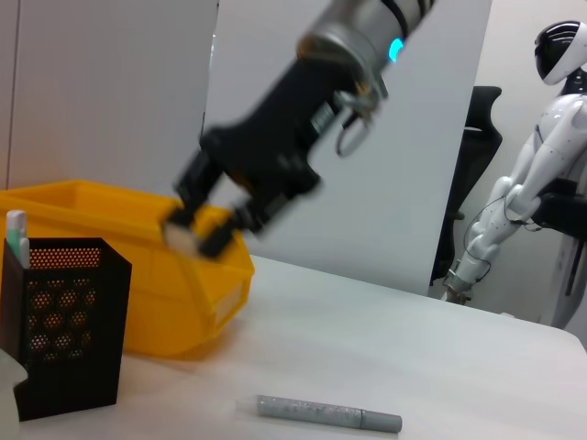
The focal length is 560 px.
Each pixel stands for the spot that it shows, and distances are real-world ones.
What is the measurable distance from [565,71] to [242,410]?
1.859 meters

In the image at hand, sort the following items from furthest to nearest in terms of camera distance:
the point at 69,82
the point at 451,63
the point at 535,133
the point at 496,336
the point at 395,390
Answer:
the point at 535,133, the point at 451,63, the point at 496,336, the point at 69,82, the point at 395,390

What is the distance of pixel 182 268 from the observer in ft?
1.541

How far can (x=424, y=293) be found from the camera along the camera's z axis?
86.7cm

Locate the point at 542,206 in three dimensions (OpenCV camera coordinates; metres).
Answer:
(0.848, -0.052, 1.871)

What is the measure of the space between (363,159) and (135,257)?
471 millimetres

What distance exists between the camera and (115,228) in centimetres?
47.4

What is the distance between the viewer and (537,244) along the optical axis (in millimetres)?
2511

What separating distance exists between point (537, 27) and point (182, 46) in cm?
207.0

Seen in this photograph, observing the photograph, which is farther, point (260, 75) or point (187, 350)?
point (260, 75)

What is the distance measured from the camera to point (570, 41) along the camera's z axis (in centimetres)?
185.1

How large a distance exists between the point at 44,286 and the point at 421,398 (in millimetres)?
335

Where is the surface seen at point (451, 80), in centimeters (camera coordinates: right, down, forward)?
(23.9, -20.7, 81.8)

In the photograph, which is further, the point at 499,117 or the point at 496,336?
the point at 499,117

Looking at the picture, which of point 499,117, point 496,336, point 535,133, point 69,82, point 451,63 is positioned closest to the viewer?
point 69,82

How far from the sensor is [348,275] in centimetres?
88.9

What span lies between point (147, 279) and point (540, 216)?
170.0 centimetres

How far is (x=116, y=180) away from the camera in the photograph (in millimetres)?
708

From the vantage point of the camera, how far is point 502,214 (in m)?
1.865

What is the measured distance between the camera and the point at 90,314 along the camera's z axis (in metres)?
0.389

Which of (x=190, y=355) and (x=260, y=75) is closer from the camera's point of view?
(x=190, y=355)

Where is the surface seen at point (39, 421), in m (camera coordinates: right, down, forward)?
(-0.170, 0.137, 0.388)

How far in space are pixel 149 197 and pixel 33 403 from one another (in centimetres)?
26.8
